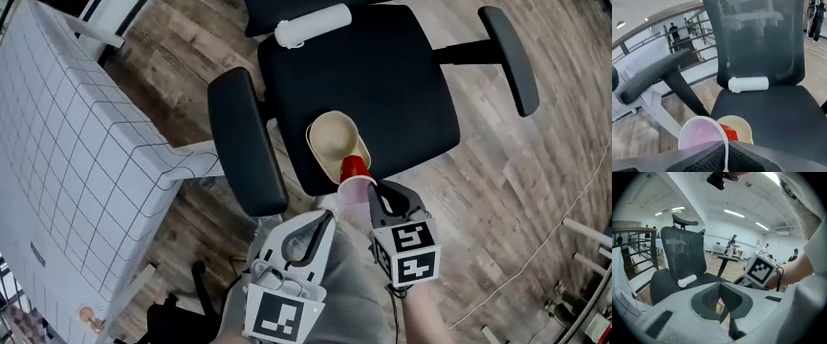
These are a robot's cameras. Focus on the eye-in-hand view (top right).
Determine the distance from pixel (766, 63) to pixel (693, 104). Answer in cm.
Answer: 40.0 centimetres
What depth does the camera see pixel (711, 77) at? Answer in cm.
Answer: 155.9 centimetres
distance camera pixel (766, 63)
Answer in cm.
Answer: 46.6 centimetres
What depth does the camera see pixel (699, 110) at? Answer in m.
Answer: 0.405 metres
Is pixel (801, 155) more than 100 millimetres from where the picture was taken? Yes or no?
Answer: yes
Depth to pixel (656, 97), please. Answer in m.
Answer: 0.300 metres
